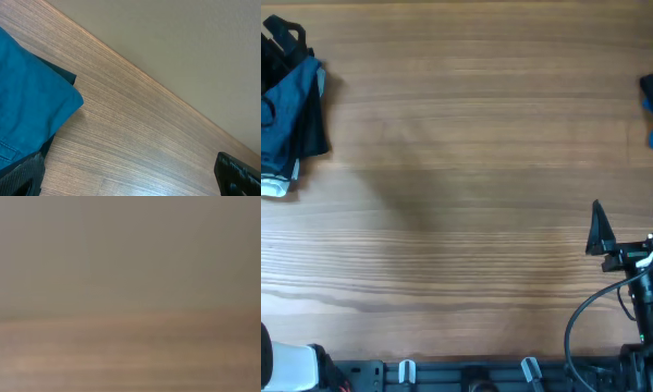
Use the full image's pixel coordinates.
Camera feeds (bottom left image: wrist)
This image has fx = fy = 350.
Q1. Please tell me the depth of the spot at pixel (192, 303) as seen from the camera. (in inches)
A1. 24.2 in.

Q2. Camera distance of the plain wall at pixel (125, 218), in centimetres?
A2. 57.3 cm.

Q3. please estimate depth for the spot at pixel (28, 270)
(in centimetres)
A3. 63.5 cm.

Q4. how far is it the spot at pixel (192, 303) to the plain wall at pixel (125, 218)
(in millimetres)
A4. 185 mm.

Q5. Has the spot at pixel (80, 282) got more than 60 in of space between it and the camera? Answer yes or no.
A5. No.

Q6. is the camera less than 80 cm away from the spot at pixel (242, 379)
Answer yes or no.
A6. Yes.

